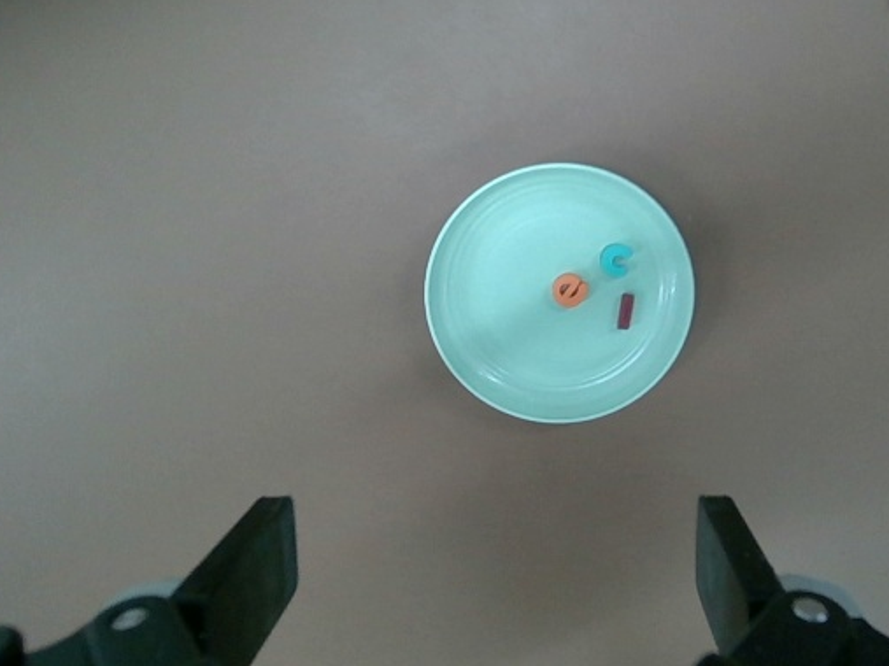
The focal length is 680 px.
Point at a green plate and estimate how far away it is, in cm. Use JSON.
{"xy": [546, 363], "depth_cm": 52.8}
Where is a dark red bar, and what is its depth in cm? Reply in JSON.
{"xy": [628, 298], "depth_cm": 51.8}
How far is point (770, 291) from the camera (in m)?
0.527
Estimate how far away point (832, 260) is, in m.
0.523
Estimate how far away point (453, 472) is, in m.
0.553
